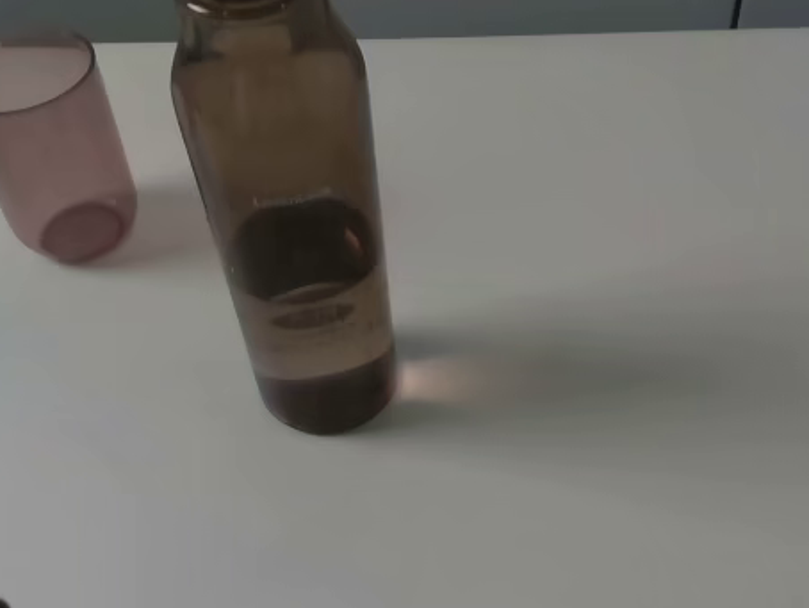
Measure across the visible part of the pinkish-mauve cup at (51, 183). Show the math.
Real size: about 11.7 cm
Endpoints: (9, 40), (76, 265)
Apparent size = sqrt((76 - 9)^2 + (265 - 40)^2) = 235 px
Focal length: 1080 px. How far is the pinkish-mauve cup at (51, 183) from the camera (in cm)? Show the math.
Distance = focal length * real size / apparent size = 1080 * 11.7 / 235 = 53.8 cm
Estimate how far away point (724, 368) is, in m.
0.509
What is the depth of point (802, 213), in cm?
57.6
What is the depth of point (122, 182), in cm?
57.5
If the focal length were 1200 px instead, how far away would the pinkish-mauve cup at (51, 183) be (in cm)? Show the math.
Distance = focal length * real size / apparent size = 1200 * 11.7 / 235 = 59.7 cm
